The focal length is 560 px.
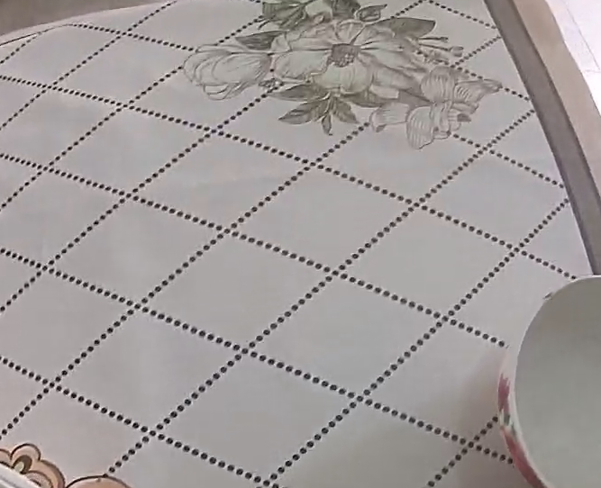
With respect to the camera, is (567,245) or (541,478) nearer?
(541,478)

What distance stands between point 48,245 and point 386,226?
0.183 meters

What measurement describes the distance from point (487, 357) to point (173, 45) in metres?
0.267

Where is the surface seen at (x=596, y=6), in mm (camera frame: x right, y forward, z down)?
(832, 1348, -743)

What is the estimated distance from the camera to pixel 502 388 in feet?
0.728

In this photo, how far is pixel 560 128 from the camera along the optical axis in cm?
32.1

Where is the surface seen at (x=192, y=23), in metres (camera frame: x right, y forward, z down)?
(-0.070, 0.346, -0.150)

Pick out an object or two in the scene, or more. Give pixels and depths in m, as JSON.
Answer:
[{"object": "tablecloth", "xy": [117, 259], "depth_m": 0.281}]

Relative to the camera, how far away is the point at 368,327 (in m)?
0.269

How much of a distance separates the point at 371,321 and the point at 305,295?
0.035 meters

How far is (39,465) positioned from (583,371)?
0.946 ft

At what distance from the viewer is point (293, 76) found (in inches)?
12.92

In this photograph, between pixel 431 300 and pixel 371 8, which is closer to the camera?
pixel 431 300

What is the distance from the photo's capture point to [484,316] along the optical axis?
272mm

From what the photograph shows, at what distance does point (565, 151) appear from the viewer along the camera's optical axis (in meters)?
0.314

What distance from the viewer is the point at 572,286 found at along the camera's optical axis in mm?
224

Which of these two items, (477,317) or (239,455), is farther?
(477,317)

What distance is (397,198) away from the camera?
0.296m
